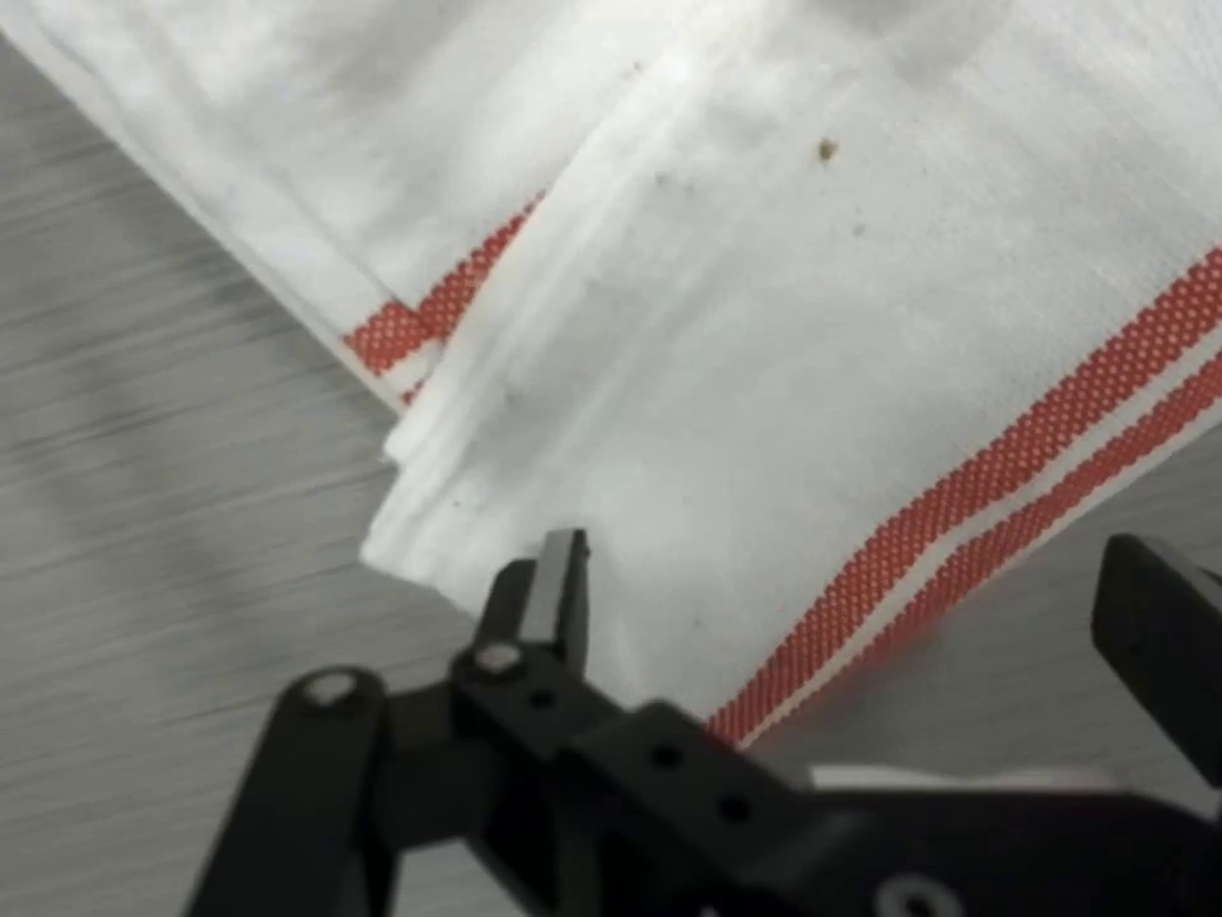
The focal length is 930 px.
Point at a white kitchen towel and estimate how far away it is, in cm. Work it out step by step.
Location: (931, 250)
Opposite edges: (662, 56), (1010, 562)
Apparent size = sqrt((1010 - 662)^2 + (562 - 56)^2) = 614 px
Actual size: about 11.1 cm
Depth = focal length * actual size / apparent size = 930 * 11.1 / 614 = 16.8 cm
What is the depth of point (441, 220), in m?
0.158
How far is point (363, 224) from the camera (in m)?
0.159
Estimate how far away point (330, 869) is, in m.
0.082
